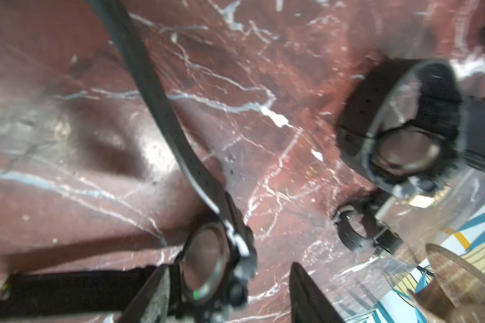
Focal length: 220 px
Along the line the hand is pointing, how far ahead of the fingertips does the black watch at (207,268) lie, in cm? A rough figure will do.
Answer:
Approximately 1 cm.
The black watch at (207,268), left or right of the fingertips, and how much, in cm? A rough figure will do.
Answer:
Left by 1 cm.
